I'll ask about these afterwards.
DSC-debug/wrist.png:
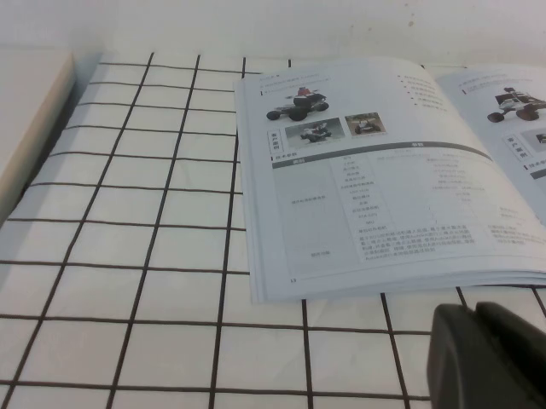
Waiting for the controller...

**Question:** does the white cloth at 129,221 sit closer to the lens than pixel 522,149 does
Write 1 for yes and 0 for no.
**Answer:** 1

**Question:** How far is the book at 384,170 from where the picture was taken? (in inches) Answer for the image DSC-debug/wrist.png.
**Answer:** Roughly 14.9 in

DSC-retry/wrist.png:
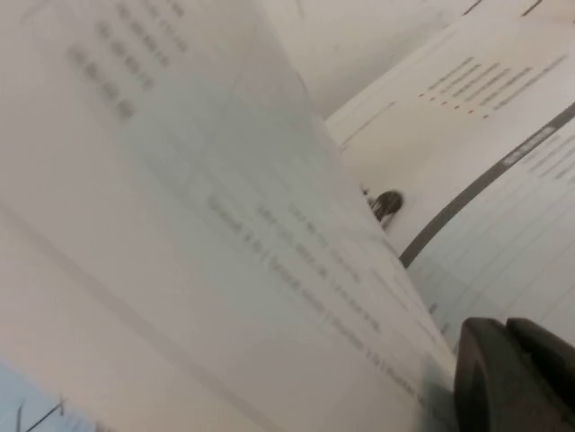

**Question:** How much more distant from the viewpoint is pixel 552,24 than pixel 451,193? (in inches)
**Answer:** Roughly 2.5 in

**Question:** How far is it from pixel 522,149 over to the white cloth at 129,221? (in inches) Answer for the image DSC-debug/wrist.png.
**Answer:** Roughly 12.6 in

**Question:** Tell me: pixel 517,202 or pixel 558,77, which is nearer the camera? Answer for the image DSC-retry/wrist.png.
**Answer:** Pixel 517,202

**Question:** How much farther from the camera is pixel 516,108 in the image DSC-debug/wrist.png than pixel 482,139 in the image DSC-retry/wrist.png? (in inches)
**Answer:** 7.5 in

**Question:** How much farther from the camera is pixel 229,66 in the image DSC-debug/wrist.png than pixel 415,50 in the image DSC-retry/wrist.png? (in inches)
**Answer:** 5.8 in

